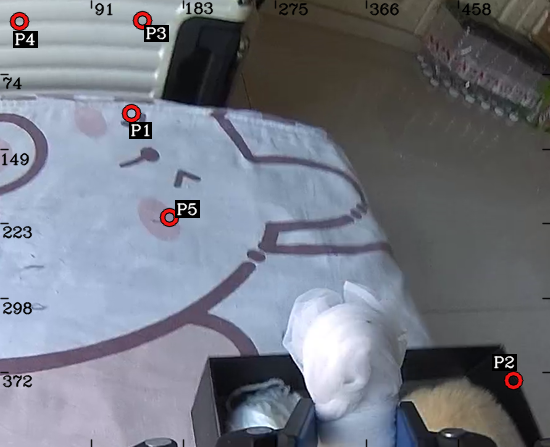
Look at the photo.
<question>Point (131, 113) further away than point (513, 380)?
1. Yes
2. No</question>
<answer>1. Yes</answer>
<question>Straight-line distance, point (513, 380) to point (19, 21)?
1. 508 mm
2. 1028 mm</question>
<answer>1. 508 mm</answer>
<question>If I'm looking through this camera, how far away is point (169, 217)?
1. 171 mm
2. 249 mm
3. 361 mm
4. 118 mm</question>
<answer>3. 361 mm</answer>
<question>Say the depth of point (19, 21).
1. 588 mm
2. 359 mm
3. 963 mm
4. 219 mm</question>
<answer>2. 359 mm</answer>
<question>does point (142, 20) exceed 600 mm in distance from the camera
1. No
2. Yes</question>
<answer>1. No</answer>
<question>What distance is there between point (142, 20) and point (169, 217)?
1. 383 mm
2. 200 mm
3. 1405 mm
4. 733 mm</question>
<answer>2. 200 mm</answer>
